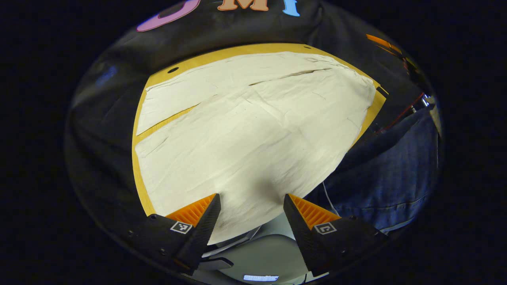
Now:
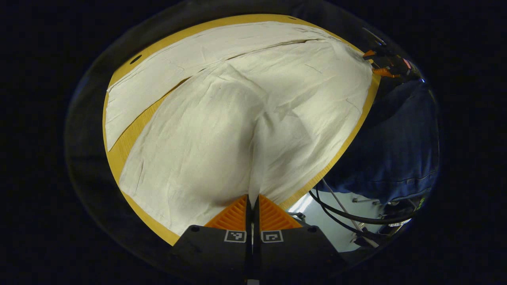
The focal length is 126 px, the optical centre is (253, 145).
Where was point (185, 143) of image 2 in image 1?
[209, 140]
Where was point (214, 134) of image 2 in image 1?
[233, 136]
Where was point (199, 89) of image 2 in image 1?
[228, 104]
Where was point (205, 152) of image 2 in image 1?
[224, 148]
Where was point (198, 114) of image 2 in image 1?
[224, 121]
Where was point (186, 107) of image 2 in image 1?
[216, 115]
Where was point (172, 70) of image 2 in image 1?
[207, 87]
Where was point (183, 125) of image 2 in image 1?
[211, 127]
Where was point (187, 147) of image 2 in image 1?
[210, 143]
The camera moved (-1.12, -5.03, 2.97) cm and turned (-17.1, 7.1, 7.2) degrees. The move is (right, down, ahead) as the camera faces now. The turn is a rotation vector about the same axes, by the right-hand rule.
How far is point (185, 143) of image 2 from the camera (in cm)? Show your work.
Same point in image 1: (209, 140)
Lens distortion: too large to triangulate
Depth ≈ 14.1 cm
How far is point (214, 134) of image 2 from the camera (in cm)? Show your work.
Same point in image 1: (233, 136)
Lens distortion: small
Corrected for the turn = (233, 136) rotated by (17.1, -7.1, -7.2) degrees = (211, 99)
Disparity in y = 99 - 134 = -35 px
Pixels from centre = 99 - 145 = -46 px
Depth = (focal length * move down - pixels from centre * move ahead) / disparity = (126 * (-5.03) - (-46) * 2.97) / (-35) = (-633.78 - (-136.62)) / (-35) = -497.16 / (-35) = 14.2 cm
